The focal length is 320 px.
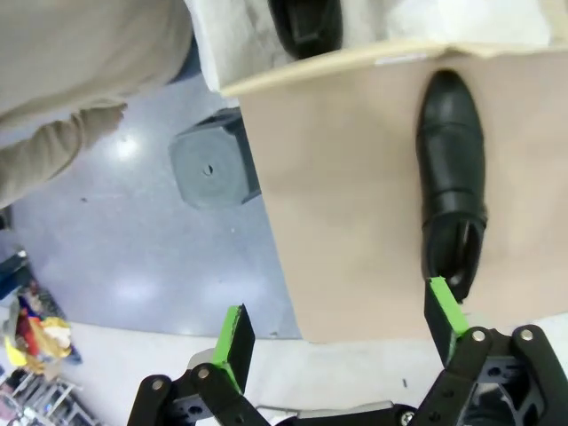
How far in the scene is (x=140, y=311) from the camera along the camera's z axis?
2.074 meters

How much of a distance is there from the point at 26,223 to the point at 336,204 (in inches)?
110.81

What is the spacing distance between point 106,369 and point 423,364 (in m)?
2.867

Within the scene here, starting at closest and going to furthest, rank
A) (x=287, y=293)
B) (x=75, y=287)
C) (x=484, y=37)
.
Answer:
(x=484, y=37) → (x=287, y=293) → (x=75, y=287)

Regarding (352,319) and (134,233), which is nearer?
(352,319)

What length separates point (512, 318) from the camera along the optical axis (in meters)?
0.434

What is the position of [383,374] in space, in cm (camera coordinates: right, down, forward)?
(60.0, 95.3, 175.7)

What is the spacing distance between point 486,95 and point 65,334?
3.527 meters

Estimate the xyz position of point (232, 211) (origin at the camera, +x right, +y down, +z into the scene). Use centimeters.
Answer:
(-25.5, -3.2, 154.2)

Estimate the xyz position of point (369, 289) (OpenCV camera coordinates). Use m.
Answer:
(0.127, 0.108, 0.469)

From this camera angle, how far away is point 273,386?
2.030 m

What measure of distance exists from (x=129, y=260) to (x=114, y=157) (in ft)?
2.218

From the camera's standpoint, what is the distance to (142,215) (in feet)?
5.573

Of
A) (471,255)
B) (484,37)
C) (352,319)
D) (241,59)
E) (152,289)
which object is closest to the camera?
(484,37)

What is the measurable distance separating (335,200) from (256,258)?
1239mm

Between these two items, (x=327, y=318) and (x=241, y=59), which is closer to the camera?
(x=241, y=59)

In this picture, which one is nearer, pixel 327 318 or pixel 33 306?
pixel 327 318

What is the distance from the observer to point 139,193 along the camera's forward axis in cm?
164.2

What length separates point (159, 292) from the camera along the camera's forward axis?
1.934 m

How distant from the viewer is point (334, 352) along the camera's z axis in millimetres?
1772

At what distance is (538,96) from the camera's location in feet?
0.992

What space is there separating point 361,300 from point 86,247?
2.125 metres

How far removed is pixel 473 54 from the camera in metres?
0.308
